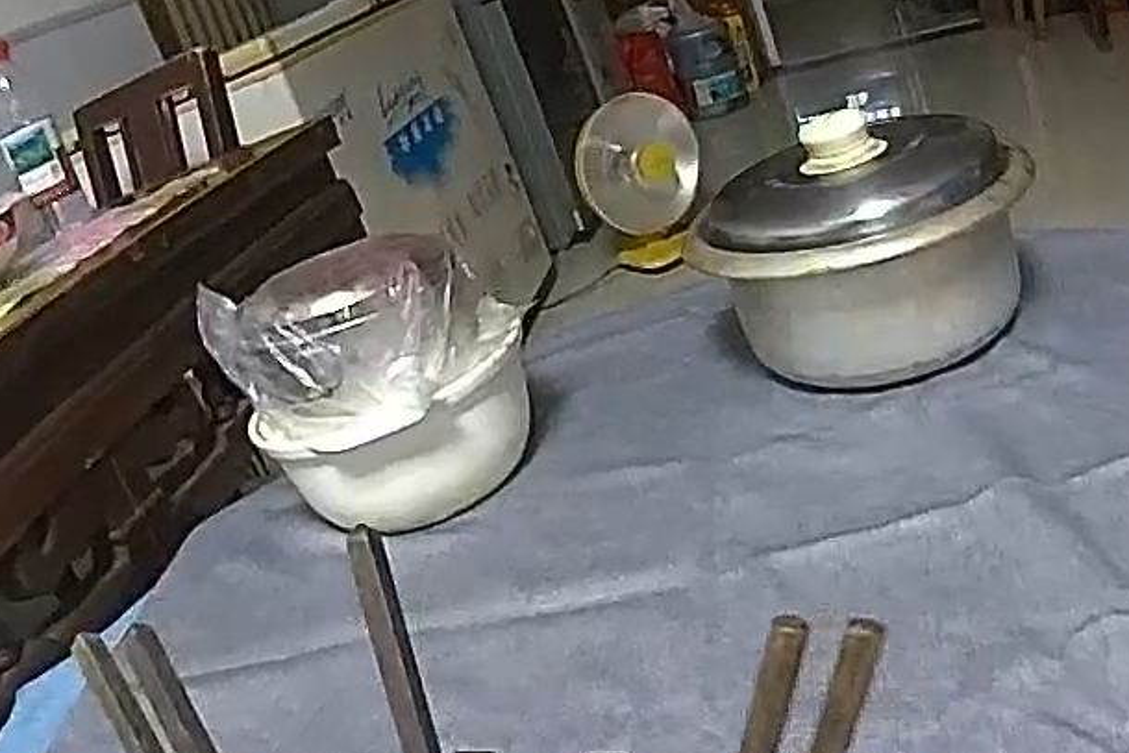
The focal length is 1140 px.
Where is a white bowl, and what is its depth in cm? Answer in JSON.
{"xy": [406, 480], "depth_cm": 66.0}
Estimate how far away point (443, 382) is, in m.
0.635
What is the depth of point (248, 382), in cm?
66.2
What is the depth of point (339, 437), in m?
0.641
